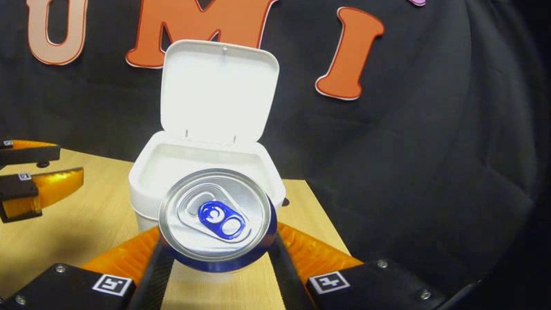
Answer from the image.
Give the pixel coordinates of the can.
[217, 219]
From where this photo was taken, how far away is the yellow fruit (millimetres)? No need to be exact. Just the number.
Not visible.
